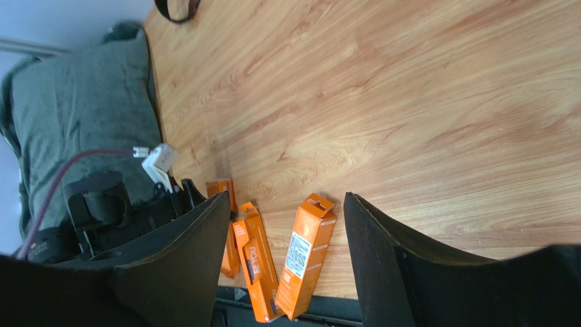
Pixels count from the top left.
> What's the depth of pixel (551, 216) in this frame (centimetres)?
Pixel (551, 216) sits about 22.5 centimetres away.
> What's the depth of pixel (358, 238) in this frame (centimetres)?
Pixel (358, 238) sits about 11.4 centimetres away.
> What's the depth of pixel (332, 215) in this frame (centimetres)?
Pixel (332, 215) sits about 37.0 centimetres away.
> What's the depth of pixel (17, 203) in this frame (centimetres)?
Pixel (17, 203) sits about 71.0 centimetres away.
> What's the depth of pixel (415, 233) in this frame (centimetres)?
Pixel (415, 233) sits about 9.0 centimetres away.
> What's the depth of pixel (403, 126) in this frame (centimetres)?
Pixel (403, 126) sits about 30.4 centimetres away.
